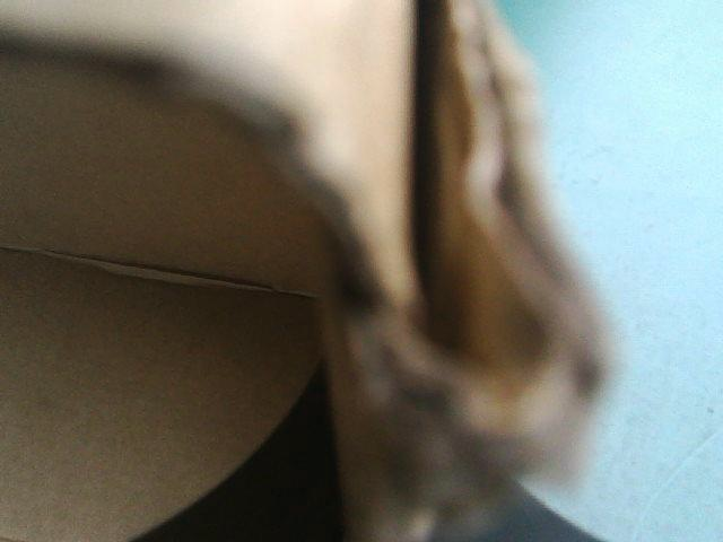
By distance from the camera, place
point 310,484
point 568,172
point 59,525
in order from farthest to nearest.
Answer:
point 568,172 → point 59,525 → point 310,484

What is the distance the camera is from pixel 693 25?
310 millimetres

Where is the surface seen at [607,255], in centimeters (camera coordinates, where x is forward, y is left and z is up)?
(23.1, -10.2, -0.5)

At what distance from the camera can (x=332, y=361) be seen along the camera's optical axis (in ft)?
0.369

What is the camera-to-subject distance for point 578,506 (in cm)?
18.1

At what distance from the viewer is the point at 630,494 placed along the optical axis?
182 mm

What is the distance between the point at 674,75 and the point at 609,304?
0.146 meters

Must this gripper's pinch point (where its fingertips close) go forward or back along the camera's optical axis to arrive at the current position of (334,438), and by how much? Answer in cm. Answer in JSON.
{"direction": "back", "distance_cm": 3.8}

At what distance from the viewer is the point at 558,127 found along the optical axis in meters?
0.266

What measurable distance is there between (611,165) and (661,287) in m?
0.063

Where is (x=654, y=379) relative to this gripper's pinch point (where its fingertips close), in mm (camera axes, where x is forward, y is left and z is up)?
(80, -104, -17)

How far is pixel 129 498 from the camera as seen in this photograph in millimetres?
176

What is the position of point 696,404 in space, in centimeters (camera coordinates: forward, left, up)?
(19.7, -11.7, -5.6)

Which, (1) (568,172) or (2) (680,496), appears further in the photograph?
(1) (568,172)

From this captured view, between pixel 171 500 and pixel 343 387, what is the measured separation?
109mm

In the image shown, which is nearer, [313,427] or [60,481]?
[313,427]

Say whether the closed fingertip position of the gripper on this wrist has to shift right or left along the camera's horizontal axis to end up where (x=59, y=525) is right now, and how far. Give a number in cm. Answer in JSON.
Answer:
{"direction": "left", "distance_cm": 9.6}

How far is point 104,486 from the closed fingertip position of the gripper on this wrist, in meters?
0.109

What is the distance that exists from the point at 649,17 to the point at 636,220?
0.470ft

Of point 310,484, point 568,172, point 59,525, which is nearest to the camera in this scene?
point 310,484

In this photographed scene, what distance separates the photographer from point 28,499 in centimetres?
18.1

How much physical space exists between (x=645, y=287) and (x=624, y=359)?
3.4cm

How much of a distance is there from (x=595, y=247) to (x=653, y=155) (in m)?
0.064

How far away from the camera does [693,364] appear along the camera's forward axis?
0.673 ft

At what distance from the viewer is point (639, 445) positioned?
0.624 ft

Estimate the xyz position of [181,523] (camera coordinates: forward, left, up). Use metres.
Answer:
(0.062, 0.020, -0.030)

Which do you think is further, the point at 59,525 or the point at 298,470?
the point at 59,525
